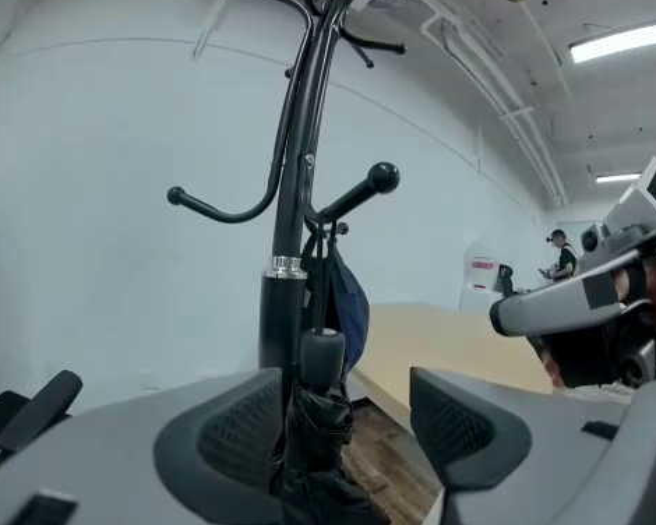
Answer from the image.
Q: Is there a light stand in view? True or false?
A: False
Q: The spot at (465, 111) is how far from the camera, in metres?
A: 1.99
